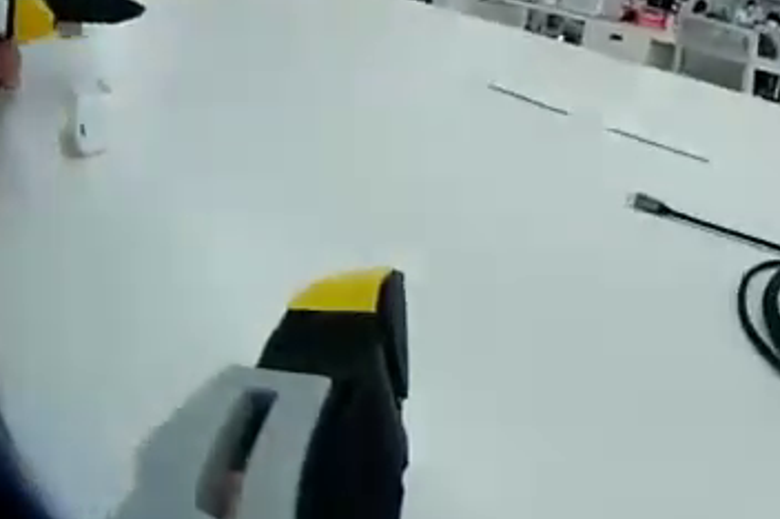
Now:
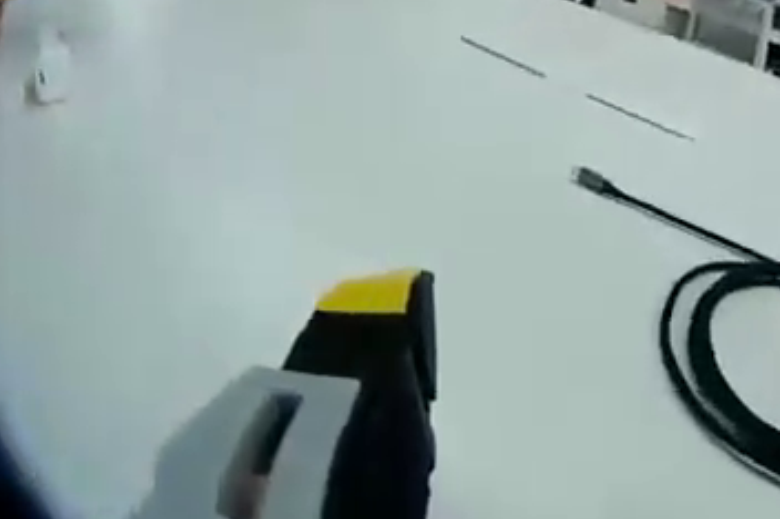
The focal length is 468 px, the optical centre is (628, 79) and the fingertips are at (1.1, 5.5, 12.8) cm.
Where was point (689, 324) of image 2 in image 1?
[762, 308]
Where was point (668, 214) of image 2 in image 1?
[719, 226]
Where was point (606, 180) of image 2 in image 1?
[661, 203]
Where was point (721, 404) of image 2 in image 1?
out of view
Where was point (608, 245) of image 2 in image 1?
[664, 257]
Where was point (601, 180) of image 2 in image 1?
[656, 203]
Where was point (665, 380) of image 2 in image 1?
[755, 353]
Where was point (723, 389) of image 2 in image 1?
out of view
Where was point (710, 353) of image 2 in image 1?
out of view
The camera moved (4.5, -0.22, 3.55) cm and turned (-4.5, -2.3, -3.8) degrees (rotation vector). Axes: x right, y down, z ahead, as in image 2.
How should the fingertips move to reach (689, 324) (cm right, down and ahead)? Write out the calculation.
Same point in image 1: (762, 308)
Lens distortion: too large to triangulate
Depth by eye ≈ 19.2 cm
Right of the camera ≈ 2.8 cm
Down from the camera ≈ 11.2 cm
Offset = (right, down, depth) − fingertips = (2.8, 11.2, 19.2) − (1.1, 5.5, 12.8) = (1.7, 5.7, 6.4) cm
Between the fingers? no
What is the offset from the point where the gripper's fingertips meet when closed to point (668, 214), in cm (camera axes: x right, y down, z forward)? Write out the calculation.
Same point in image 1: (719, 226)
Lens distortion: small
Corrected for the turn = (719, 226) rotated by (4.5, 2.3, 3.8) degrees = (728, 194)
Parallax in x = 728 − 668 = 60 px
Pixels from centre = 728 − 628 = 100 px
Depth = (focal length × move right − pixels from centre × move ahead) / parallax = (468 × 4.5 − 100 × 3.55) / 60 = (2106 − 355) / 60 = 1751 / 60 = 29.2 cm
Right of the camera ≈ 2.6 cm
Down from the camera ≈ 8.7 cm
Offset = (right, down, depth) − fingertips = (2.6, 8.7, 29.2) − (1.1, 5.5, 12.8) = (1.5, 3.2, 16.4) cm
Between the fingers? no
